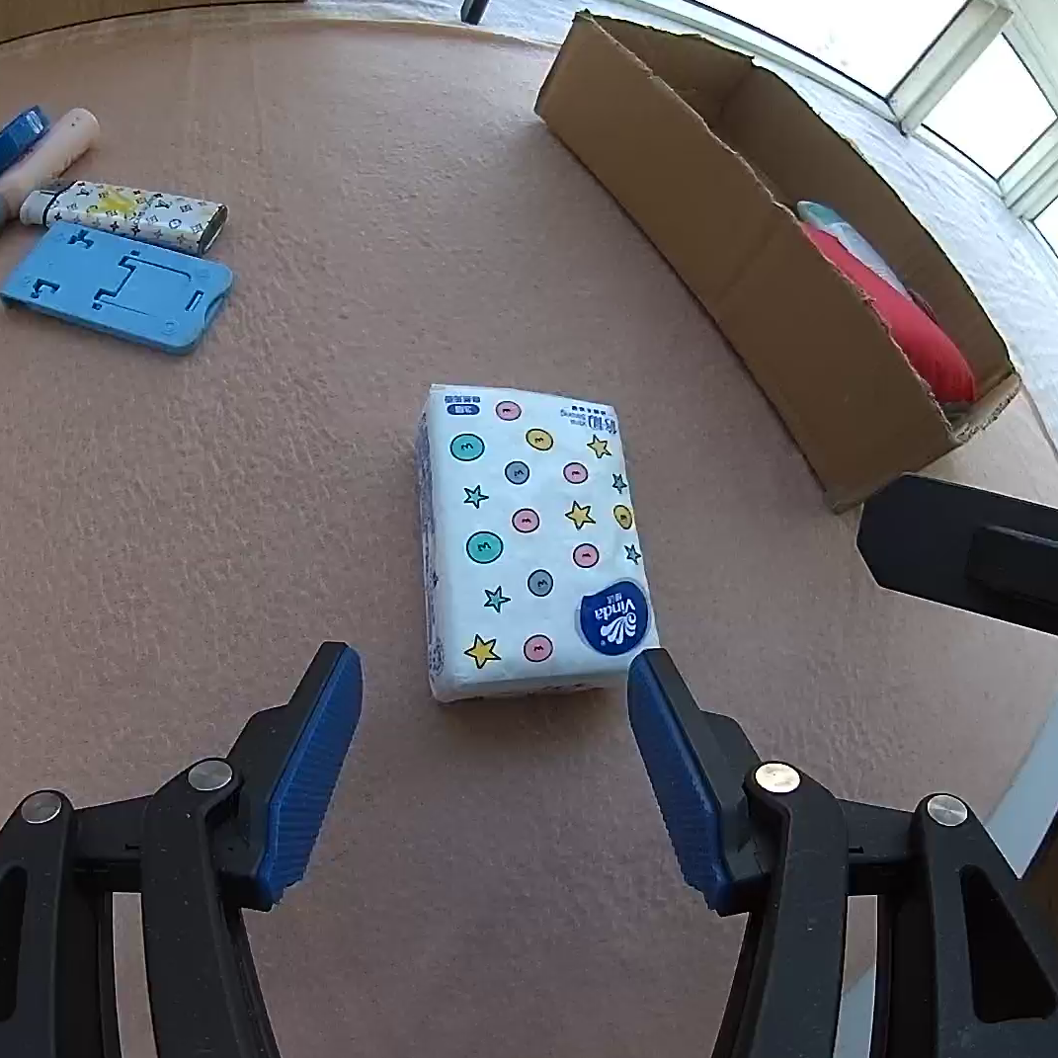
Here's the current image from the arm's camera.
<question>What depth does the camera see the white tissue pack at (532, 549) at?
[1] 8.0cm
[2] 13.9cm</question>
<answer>2</answer>
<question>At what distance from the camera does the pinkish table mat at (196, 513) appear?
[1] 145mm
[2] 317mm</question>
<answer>1</answer>
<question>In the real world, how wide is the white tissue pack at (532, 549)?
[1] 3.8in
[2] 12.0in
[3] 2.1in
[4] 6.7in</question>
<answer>3</answer>
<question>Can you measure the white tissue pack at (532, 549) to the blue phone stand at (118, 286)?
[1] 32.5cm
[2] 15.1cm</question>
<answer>2</answer>
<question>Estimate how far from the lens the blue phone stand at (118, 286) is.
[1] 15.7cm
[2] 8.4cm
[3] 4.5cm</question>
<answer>1</answer>
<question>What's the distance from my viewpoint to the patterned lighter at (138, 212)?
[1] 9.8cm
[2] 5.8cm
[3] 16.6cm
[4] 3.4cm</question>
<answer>3</answer>
